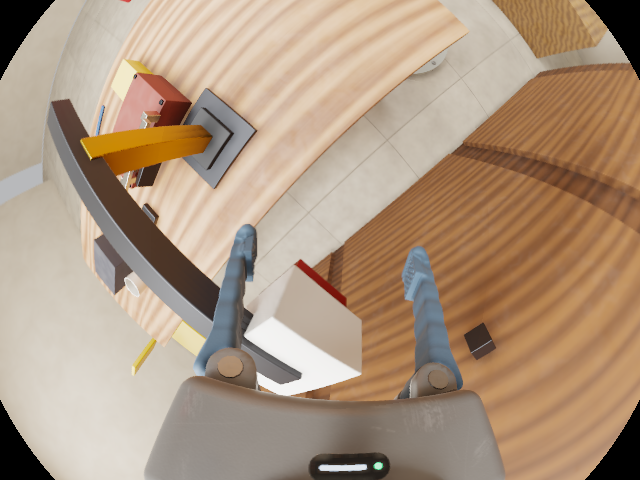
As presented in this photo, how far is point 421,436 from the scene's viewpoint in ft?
0.12

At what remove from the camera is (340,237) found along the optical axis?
4.200ft

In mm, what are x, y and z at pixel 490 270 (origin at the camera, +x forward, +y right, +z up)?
(357, 365, -65)

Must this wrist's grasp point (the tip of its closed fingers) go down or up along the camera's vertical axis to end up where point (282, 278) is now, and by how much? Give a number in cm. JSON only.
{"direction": "down", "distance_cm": 2.6}

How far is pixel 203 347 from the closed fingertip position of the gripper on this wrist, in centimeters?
12.6

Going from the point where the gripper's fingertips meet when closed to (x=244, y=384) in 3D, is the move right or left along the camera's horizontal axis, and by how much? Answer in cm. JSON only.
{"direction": "left", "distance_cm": 3.5}

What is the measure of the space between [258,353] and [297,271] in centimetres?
8.2

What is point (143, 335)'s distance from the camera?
1964mm

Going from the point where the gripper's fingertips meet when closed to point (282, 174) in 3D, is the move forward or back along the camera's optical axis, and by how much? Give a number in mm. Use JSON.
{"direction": "forward", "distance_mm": 199}

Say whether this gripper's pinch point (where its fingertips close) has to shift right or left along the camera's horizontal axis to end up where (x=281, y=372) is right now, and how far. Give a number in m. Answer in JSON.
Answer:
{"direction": "left", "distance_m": 0.045}

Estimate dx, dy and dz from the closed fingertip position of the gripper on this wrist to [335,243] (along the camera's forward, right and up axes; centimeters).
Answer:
(112.6, 8.3, -1.2)

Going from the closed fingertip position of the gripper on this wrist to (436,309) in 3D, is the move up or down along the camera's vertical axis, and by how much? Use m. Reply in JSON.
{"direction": "down", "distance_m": 0.029}

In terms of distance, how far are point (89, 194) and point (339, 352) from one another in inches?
10.57

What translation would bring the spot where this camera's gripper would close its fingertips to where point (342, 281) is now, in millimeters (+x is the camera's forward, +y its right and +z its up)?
(707, 83, -163)

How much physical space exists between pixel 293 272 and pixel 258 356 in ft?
0.27

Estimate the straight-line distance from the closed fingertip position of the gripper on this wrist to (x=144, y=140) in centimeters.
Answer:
26.6

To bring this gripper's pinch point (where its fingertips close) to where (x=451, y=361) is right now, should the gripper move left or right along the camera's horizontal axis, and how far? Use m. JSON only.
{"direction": "right", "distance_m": 0.046}

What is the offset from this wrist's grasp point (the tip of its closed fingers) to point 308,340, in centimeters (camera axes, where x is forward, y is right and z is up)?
(-2.6, -2.0, -6.6)

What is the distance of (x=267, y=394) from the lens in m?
0.05

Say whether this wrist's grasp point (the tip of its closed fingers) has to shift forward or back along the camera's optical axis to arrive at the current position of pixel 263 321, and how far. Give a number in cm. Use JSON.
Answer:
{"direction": "back", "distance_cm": 2.8}
